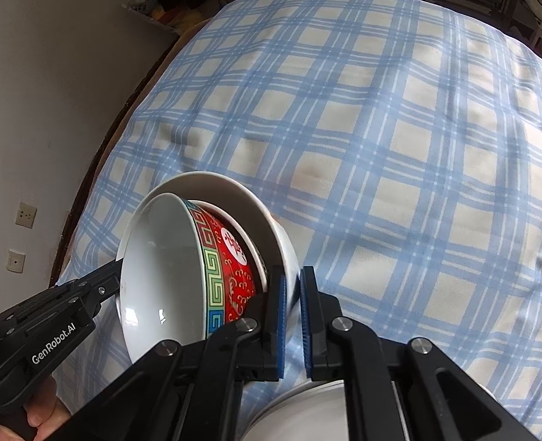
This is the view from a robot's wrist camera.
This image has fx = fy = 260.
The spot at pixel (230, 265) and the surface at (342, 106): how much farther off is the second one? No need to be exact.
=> 69 mm
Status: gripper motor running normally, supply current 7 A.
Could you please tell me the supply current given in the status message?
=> The supply current is 7 A.
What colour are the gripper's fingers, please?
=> Black
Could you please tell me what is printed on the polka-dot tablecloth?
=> The cloth actually has a plaid pattern rather than polka dots.
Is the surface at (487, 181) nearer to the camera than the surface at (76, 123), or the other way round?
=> the surface at (487, 181)
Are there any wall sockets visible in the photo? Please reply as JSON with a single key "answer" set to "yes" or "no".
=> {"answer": "yes"}
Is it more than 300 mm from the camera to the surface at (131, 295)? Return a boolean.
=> false
